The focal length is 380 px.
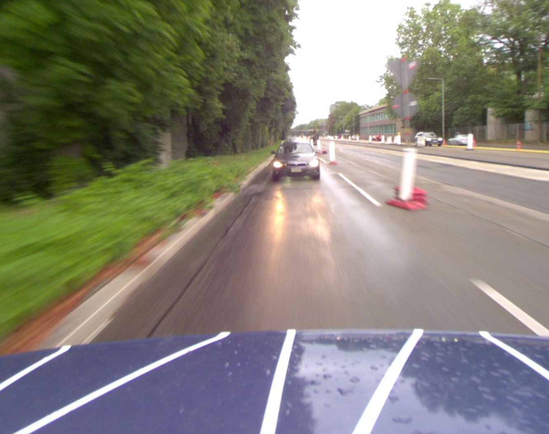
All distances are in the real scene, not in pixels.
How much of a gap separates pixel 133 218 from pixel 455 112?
6334cm

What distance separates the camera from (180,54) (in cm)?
994

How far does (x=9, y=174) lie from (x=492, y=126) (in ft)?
185

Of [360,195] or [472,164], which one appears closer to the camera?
[360,195]

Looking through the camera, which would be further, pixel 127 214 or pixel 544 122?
pixel 544 122

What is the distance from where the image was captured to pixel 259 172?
57.3 ft

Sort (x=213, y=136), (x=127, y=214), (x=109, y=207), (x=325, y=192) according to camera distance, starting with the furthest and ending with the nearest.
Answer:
(x=213, y=136) → (x=325, y=192) → (x=109, y=207) → (x=127, y=214)

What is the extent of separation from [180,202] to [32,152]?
7.00 metres

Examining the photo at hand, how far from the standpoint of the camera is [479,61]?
54.9 metres

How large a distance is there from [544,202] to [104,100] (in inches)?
407

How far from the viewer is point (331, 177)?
15.5m

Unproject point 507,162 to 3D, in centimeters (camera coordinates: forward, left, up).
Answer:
(1763, -1138, 266)

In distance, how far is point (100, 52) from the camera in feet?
24.2

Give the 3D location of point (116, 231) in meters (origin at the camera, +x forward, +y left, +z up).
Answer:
(5.03, 2.00, -0.15)

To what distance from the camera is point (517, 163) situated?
16766 millimetres

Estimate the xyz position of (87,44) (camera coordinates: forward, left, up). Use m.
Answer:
(6.70, 3.49, 3.20)

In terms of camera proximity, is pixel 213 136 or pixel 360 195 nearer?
pixel 360 195

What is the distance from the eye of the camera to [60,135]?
9.20m

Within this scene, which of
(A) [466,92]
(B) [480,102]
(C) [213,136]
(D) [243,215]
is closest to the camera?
(D) [243,215]

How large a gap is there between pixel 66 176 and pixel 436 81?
6623 cm

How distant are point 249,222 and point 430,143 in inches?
1525

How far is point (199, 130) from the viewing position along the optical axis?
26799 millimetres

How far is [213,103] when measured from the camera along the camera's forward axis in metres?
17.2
